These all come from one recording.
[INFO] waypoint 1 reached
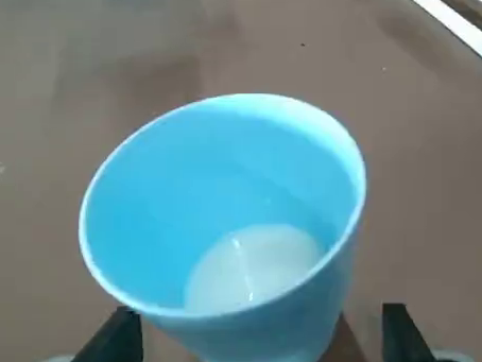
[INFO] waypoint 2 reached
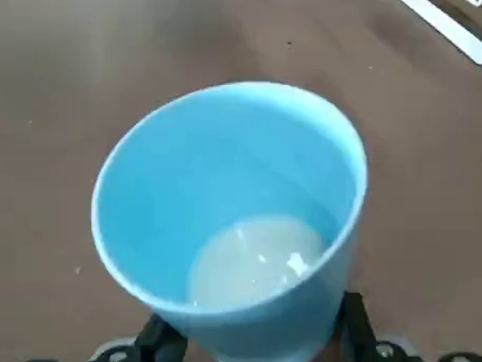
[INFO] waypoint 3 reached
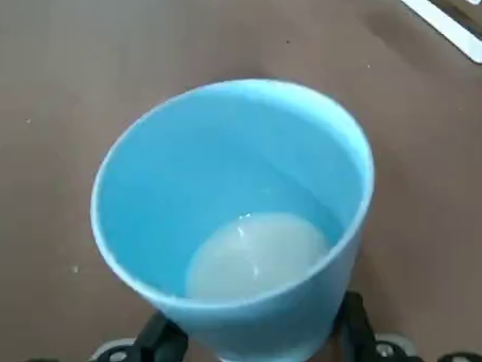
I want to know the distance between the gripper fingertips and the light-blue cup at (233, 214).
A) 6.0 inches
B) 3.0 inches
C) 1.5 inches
C) 1.5 inches
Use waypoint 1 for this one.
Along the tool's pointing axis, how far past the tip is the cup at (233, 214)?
0.5 inches.
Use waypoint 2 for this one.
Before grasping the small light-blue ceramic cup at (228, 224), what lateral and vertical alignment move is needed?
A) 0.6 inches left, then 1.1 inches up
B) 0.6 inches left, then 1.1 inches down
A) 0.6 inches left, then 1.1 inches up
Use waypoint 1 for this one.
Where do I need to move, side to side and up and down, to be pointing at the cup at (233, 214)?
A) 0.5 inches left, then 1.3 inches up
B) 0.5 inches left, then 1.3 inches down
A) 0.5 inches left, then 1.3 inches up
